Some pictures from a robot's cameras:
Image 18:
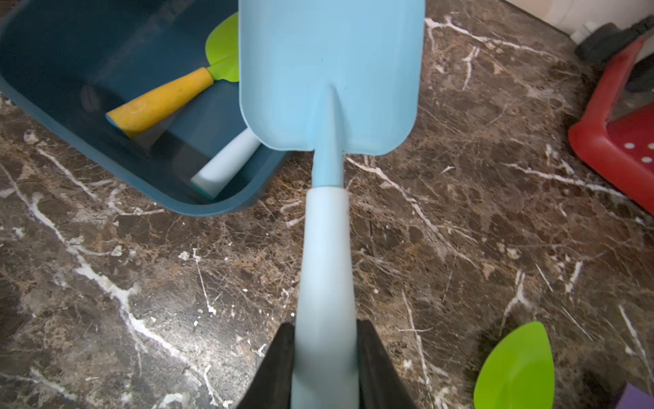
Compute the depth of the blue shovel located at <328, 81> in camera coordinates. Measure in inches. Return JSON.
{"estimate_in": 4.0}
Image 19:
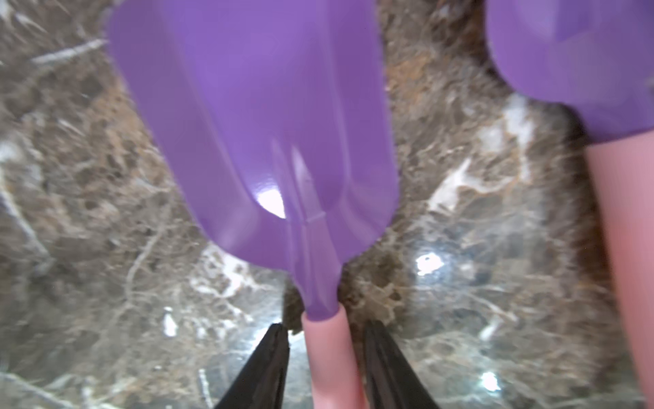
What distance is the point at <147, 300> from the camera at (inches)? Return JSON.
{"estimate_in": 4.3}
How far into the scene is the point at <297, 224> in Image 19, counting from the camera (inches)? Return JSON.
{"estimate_in": 3.4}
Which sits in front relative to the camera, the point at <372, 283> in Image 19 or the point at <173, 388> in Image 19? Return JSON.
{"estimate": "point at <372, 283> in Image 19"}
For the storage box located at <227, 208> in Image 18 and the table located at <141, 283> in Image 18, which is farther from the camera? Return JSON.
{"estimate": "table"}
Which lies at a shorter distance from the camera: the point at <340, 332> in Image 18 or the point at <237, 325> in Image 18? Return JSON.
{"estimate": "point at <340, 332> in Image 18"}
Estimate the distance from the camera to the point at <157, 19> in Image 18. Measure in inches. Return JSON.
{"estimate_in": 10.6}
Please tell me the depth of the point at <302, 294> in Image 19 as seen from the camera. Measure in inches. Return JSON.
{"estimate_in": 3.4}
